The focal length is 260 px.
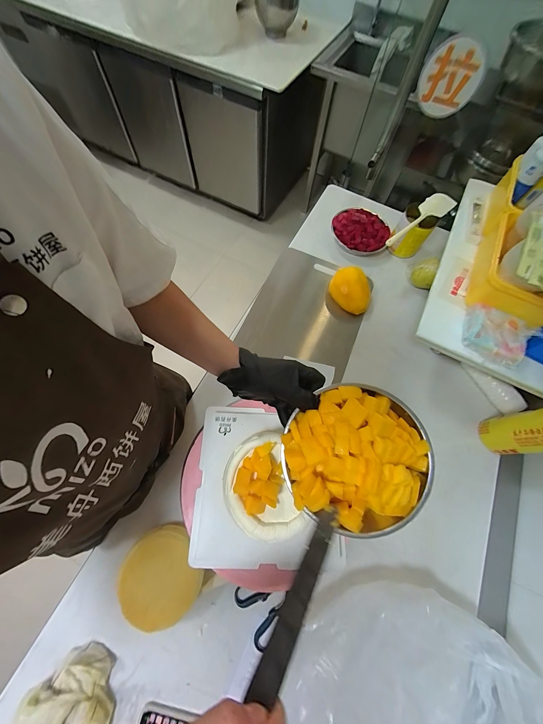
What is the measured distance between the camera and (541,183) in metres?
0.617

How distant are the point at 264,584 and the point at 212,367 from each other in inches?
13.15

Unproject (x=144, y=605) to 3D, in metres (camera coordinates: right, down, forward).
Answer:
(-0.217, 0.417, 0.440)

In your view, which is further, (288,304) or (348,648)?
(288,304)

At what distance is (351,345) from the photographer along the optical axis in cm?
69.3

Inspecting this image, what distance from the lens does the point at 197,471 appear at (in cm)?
43.5

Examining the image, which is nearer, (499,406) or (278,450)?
(278,450)

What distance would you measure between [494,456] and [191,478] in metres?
0.686

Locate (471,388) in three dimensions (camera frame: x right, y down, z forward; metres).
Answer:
(0.510, 0.068, 0.656)

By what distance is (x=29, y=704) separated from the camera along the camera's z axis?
390mm

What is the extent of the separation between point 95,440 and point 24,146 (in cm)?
24.9

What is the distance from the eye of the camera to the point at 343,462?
0.299 m

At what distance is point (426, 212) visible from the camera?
0.712 metres

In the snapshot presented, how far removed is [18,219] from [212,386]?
46.0 centimetres

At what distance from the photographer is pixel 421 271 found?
72.4 cm

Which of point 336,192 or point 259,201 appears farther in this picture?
point 259,201

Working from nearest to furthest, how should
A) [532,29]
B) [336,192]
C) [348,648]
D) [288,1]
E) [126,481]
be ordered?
[126,481]
[348,648]
[336,192]
[532,29]
[288,1]

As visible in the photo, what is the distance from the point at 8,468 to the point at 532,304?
0.794 meters

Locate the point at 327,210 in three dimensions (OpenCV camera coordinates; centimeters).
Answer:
(18.4, -49.5, 83.7)

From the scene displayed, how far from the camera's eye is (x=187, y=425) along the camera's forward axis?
0.599 meters

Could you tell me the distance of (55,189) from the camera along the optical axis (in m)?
0.179

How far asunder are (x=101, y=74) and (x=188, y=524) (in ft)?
8.588

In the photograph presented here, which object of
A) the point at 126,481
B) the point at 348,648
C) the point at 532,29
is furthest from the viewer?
the point at 532,29
